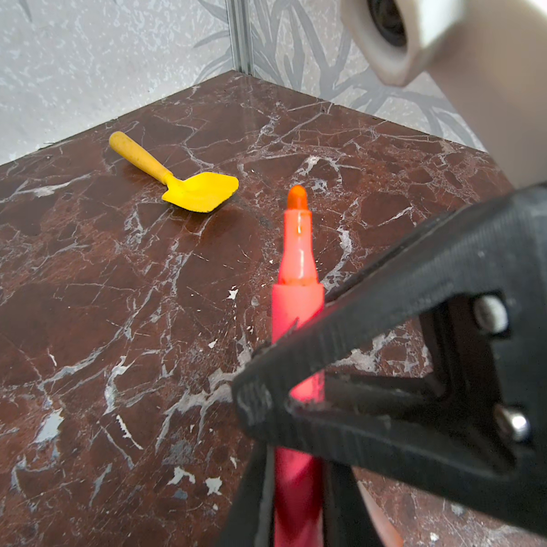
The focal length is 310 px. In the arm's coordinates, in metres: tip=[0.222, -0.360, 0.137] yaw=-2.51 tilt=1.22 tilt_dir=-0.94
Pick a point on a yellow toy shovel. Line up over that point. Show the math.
Yellow toy shovel: pixel (187, 185)
Spot straight below the gripper: (298, 449)
Gap right in the image ≈ -0.139 m
Gap up in the image ≈ 0.310 m
Image right, in the arm's axes = (cos(yaw), sin(yaw)) = (cos(-2.51), sin(-2.51)) = (-0.807, -0.590)
Image up, in the arm's axes = (-sin(yaw), cos(yaw)) = (0.590, -0.807)
Move = gap right × image right + gap up × image up = -0.139 × (-0.807, -0.590) + 0.310 × (0.590, -0.807) = (0.295, -0.168) m
Target = tip + move = (0.222, -0.360) + (0.295, -0.168) = (0.517, -0.528) m
Distance to move = √(0.295² + (-0.168)²) = 0.339 m
Already lined up (within 0.02 m)? 0.339 ≥ 0.02, so no
